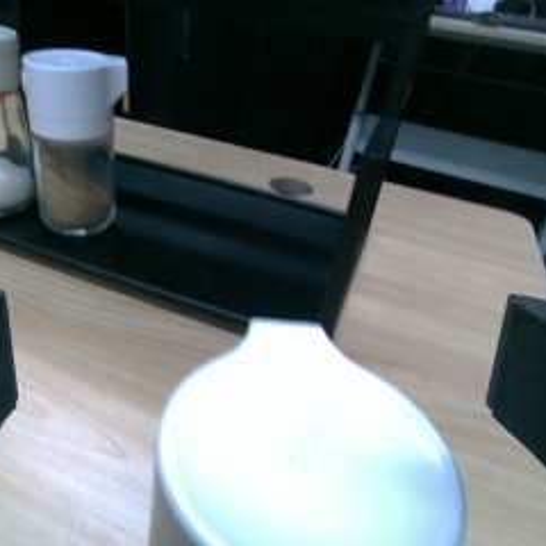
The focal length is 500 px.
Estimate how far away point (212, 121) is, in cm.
223.0
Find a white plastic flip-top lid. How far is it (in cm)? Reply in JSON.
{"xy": [305, 460], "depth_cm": 9.5}
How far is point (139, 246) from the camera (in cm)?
38.8
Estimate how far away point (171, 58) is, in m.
1.60
